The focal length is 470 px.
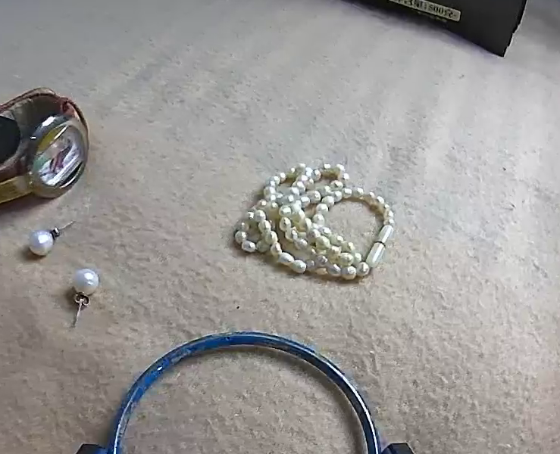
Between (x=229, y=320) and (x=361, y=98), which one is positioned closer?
(x=229, y=320)

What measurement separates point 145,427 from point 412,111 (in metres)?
0.171

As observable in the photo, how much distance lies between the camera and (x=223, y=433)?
112mm

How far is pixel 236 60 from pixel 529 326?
0.177 m

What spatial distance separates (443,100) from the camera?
213mm

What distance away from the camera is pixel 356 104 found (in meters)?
0.204

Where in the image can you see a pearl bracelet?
(315, 228)

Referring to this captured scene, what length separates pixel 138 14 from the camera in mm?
266

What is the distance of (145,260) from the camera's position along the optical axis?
14.7 cm

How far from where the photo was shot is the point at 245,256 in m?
0.148

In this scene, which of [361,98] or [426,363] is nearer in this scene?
[426,363]

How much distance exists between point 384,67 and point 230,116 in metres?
0.089

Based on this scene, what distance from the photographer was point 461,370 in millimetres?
126

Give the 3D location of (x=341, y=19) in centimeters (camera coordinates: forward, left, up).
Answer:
(26.3, -3.8, 12.8)

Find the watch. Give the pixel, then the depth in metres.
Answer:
(57, 156), 0.158 metres

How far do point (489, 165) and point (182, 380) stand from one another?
0.492 feet

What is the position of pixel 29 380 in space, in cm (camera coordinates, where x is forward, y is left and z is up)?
(11.9, 7.5, -4.3)

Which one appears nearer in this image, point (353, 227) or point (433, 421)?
point (433, 421)

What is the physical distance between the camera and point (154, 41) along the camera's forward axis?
0.788 ft
